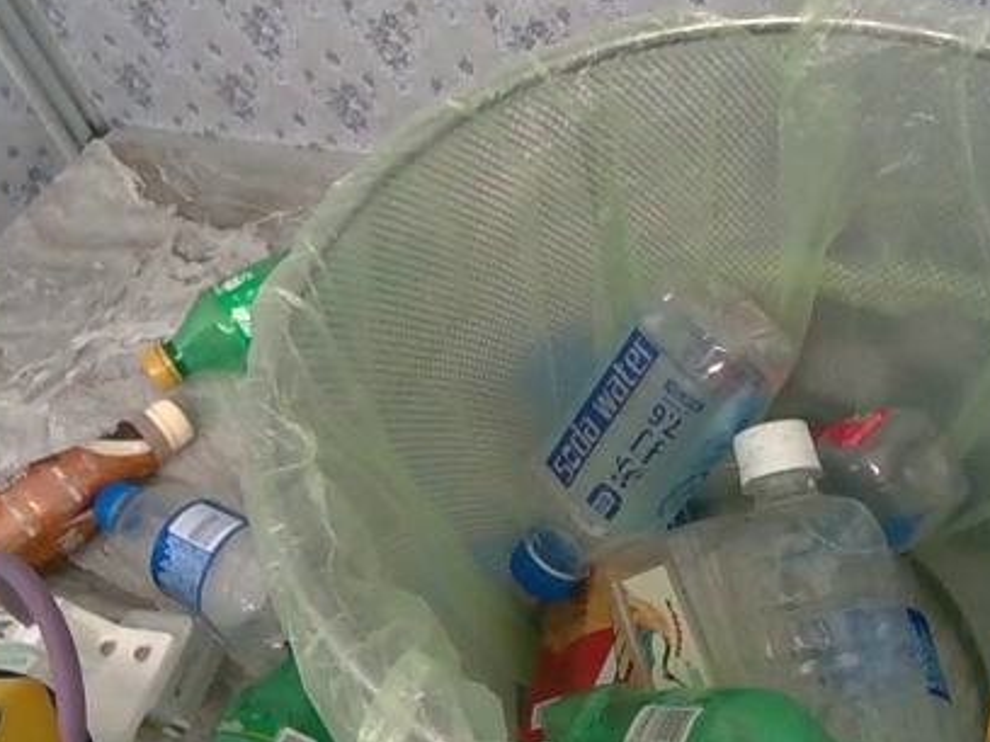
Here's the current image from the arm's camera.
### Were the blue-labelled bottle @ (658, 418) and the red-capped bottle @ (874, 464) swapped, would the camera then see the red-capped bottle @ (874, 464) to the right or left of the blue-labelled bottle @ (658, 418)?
Left.

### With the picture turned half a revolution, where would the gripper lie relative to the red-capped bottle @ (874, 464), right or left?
Right.

